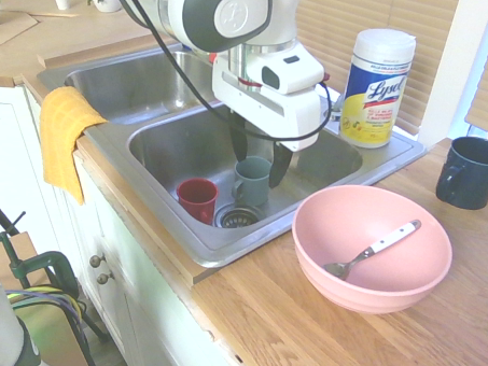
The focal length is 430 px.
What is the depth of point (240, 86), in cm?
59.9
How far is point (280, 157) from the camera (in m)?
0.589
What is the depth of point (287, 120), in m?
0.531
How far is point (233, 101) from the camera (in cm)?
62.5
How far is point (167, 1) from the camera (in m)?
0.440
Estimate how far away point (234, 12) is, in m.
0.428
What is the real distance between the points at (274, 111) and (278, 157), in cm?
7.2
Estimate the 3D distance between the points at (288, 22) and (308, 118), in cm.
11.7
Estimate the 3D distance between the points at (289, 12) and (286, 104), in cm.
10.6
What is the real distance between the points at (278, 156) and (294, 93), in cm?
10.9
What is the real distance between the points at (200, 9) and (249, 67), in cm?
12.4
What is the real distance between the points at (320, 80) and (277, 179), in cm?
16.8
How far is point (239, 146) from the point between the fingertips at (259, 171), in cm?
5.0
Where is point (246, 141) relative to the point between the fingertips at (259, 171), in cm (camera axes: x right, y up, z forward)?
-2.0, 4.8, 1.0
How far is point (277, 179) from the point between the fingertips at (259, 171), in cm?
5.3
